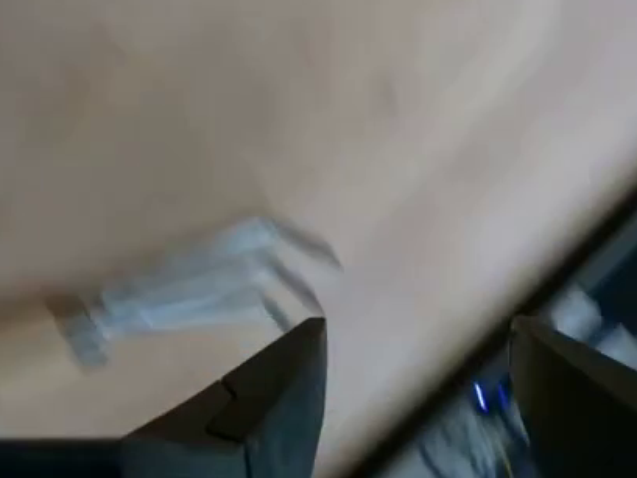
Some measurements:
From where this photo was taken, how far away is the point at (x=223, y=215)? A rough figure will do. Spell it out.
Fourteen centimetres
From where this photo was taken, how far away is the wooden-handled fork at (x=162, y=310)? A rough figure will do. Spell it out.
Fifteen centimetres
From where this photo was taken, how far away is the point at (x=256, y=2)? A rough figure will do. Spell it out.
Eleven centimetres
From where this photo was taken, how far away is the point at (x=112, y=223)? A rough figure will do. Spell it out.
Twelve centimetres
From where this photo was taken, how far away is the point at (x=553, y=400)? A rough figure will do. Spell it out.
Eight centimetres
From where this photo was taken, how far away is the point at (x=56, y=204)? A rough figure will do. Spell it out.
Eleven centimetres
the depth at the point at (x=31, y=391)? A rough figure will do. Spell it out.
Fourteen centimetres
